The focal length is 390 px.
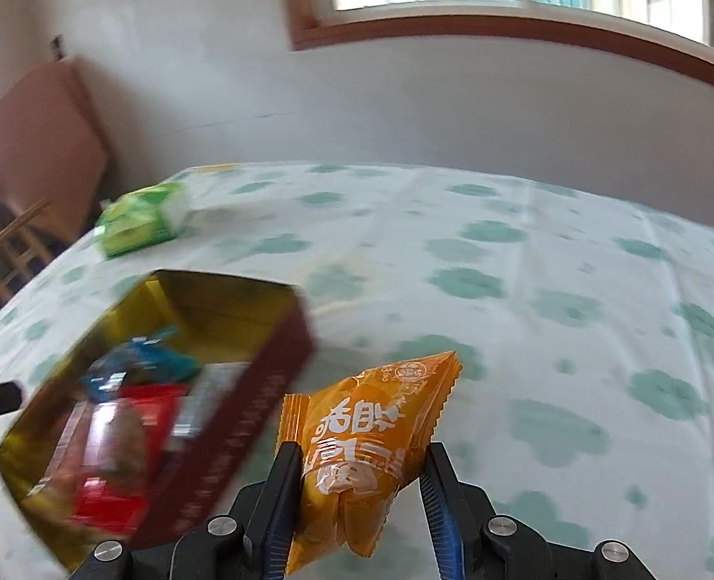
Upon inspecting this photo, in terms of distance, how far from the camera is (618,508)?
15.6 cm

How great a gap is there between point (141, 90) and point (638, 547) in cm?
193.3

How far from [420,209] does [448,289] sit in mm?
154

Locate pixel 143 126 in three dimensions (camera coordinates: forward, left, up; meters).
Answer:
(1.460, 0.957, 0.786)

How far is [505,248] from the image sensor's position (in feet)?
1.206

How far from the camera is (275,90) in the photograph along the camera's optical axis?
1.146 meters

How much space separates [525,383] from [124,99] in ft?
6.330

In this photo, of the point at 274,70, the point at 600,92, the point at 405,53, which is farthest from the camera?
the point at 274,70

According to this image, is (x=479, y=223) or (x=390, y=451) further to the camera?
(x=479, y=223)

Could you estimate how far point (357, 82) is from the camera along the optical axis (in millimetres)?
1035

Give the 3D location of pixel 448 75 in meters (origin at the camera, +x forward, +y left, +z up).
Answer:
(0.917, -0.242, 0.594)

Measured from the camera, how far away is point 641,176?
0.811m

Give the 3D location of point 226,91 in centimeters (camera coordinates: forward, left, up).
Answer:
(121.5, 46.3, 73.5)

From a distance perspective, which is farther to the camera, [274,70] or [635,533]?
[274,70]

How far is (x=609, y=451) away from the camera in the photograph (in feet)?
0.613

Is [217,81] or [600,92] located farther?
[217,81]

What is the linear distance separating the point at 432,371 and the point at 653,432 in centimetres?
21.0

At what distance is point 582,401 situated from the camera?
220 mm

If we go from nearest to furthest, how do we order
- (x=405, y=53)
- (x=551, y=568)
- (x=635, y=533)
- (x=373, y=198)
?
(x=551, y=568) < (x=635, y=533) < (x=373, y=198) < (x=405, y=53)

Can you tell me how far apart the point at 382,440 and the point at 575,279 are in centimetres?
31.0

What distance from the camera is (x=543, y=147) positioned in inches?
36.01

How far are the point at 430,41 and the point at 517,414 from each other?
3.314ft

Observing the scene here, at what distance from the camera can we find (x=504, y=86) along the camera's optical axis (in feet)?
2.855
